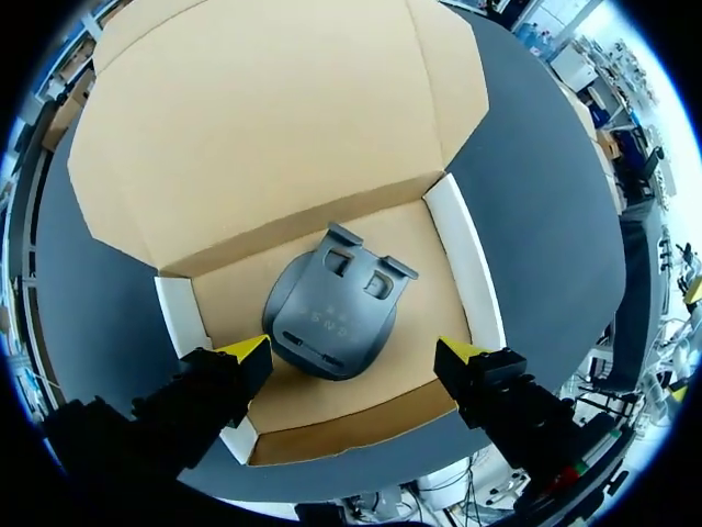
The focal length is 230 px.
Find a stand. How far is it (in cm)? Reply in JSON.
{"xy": [329, 313], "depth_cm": 12.9}
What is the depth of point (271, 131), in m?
0.09
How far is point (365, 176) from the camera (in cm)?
11.5
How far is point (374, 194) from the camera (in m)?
0.13
